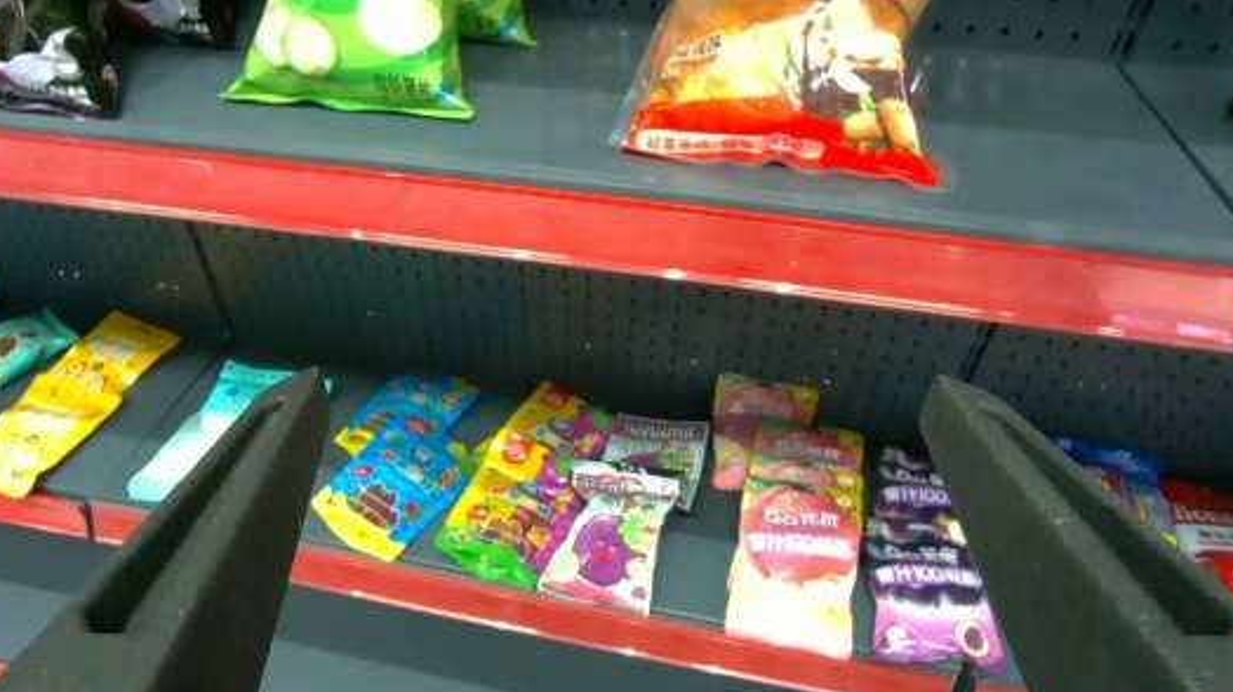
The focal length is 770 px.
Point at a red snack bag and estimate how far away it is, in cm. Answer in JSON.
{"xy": [770, 81], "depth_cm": 43.0}
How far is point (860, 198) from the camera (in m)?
0.42
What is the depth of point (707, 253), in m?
0.42
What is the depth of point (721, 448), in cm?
83.9
